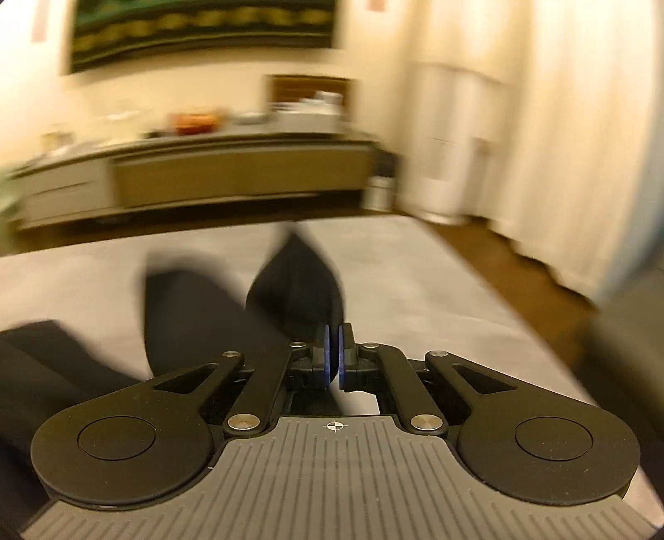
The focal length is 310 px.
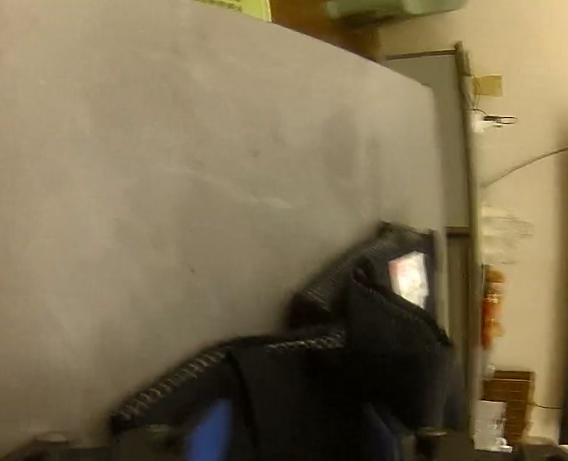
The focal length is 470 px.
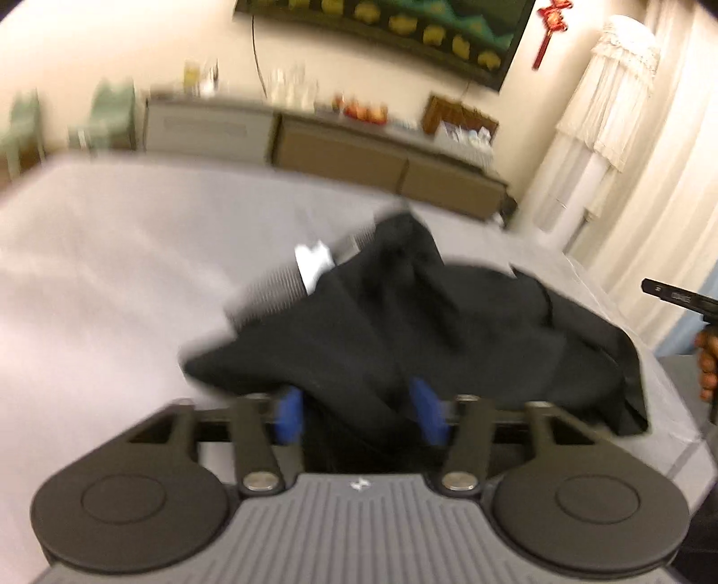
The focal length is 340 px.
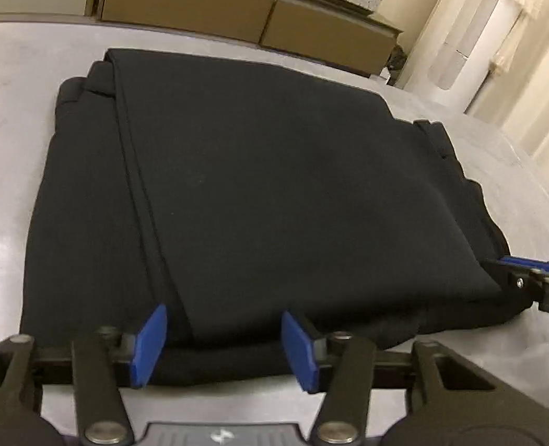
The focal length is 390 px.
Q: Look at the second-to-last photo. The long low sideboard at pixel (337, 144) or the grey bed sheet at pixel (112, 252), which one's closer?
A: The nearer one is the grey bed sheet.
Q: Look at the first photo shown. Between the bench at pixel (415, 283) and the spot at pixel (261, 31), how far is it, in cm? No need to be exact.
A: About 138 cm apart.
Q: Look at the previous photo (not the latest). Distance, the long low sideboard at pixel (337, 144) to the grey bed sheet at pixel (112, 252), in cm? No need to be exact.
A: Just about 125 cm.
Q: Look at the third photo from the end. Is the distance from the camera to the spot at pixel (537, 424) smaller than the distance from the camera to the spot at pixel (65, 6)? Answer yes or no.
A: no
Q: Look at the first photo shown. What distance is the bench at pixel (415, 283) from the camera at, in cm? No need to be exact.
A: I'd say 36 cm.
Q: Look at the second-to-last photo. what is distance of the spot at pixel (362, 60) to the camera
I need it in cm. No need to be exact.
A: Roughly 138 cm.
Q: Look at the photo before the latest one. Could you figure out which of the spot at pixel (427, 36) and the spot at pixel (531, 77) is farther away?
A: The spot at pixel (531, 77) is further.
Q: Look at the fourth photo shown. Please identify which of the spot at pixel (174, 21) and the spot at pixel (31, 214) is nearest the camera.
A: The spot at pixel (31, 214) is nearer the lens.
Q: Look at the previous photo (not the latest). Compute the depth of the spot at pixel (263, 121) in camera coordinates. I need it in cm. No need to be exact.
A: The depth is 124 cm.
